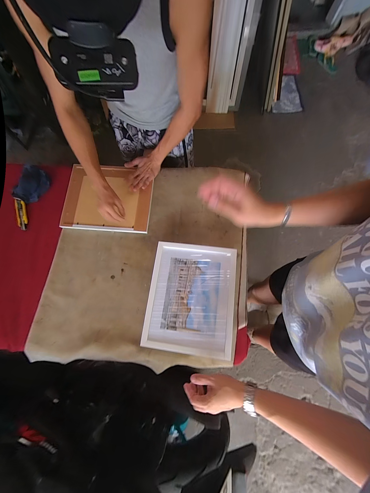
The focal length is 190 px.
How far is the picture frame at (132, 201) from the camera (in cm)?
72.6
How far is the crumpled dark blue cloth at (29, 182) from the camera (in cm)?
75.2
